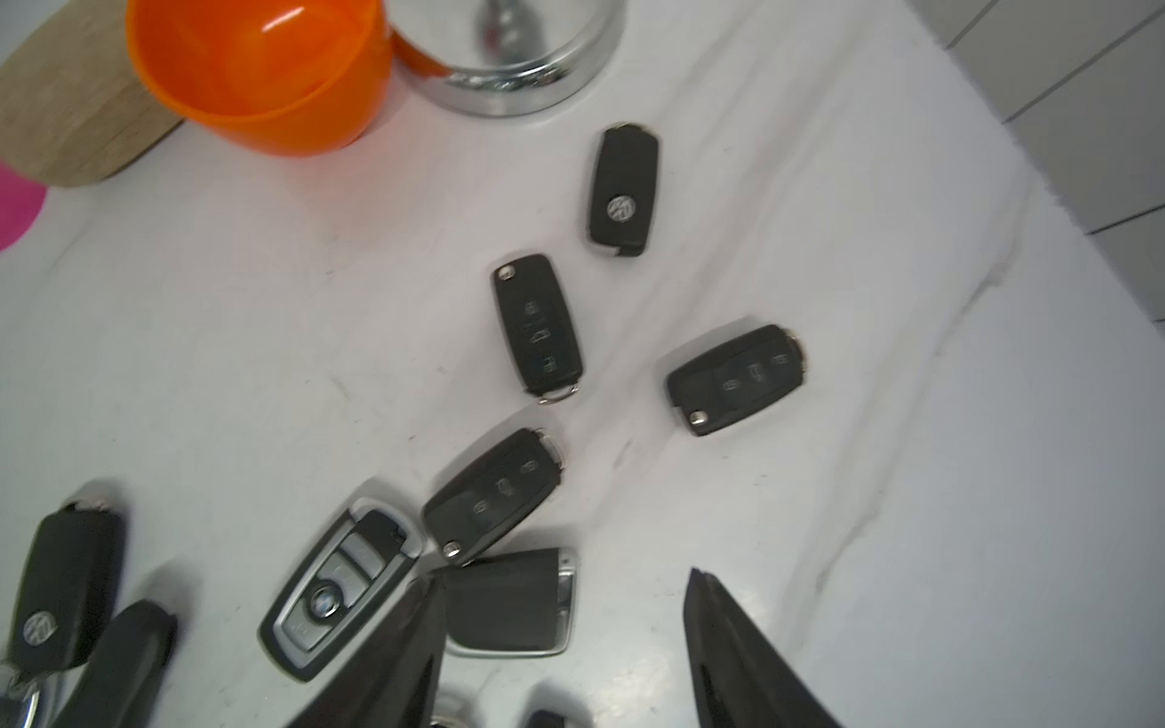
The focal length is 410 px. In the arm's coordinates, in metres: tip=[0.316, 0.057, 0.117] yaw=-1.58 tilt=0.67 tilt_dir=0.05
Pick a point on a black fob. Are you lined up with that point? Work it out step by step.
Black fob: at (493, 498)
Spot straight below the gripper: (577, 522)
Gap right in the picture ≈ -0.038 m
Gap up in the picture ≈ 0.012 m
Picture right, in the arm's axes = (cos(yaw), sin(yaw)) = (cos(-1.58), sin(-1.58)) = (-0.009, -1.000)
Picture up, in the arm's axes = (-sin(yaw), cos(yaw)) = (1.000, -0.009)
Move = gap right × picture right + gap up × picture up = -0.038 × (-0.009, -1.000) + 0.012 × (1.000, -0.009) = (0.012, 0.038) m
Target = tip + move = (0.316, 0.057) + (0.012, 0.038) = (0.328, 0.095) m
Length of the move = √(0.012² + 0.038²) = 0.040 m
Lined up (within 0.02 m)? 0.040 ≥ 0.02, so no
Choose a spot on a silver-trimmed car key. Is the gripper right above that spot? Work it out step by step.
Silver-trimmed car key: at (505, 605)
Spot straight below the gripper: (577, 522)
Gap right in the picture ≈ -0.031 m
Gap up in the picture ≈ -0.031 m
Picture right, in the arm's axes = (cos(yaw), sin(yaw)) = (cos(-1.58), sin(-1.58)) = (-0.009, -1.000)
Picture up, in the arm's axes = (-sin(yaw), cos(yaw)) = (1.000, -0.009)
Move = gap right × picture right + gap up × picture up = -0.031 × (-0.009, -1.000) + (-0.031) × (1.000, -0.009) = (-0.031, 0.031) m
Target = tip + move = (0.316, 0.057) + (-0.031, 0.031) = (0.285, 0.088) m
Length of the move = √((-0.031)² + 0.031²) = 0.044 m
Lined up (within 0.02 m)? 0.044 ≥ 0.02, so no
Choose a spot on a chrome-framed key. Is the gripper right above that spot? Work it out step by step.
Chrome-framed key: at (341, 586)
Spot straight below the gripper: (577, 522)
Gap right in the picture ≈ -0.103 m
Gap up in the picture ≈ -0.025 m
Picture right, in the arm's axes = (cos(yaw), sin(yaw)) = (cos(-1.58), sin(-1.58)) = (-0.009, -1.000)
Picture up, in the arm's axes = (-sin(yaw), cos(yaw)) = (1.000, -0.009)
Move = gap right × picture right + gap up × picture up = -0.103 × (-0.009, -1.000) + (-0.025) × (1.000, -0.009) = (-0.024, 0.103) m
Target = tip + move = (0.316, 0.057) + (-0.024, 0.103) = (0.292, 0.160) m
Length of the move = √((-0.024)² + 0.103²) = 0.106 m
Lined up (within 0.02 m)? 0.106 ≥ 0.02, so no
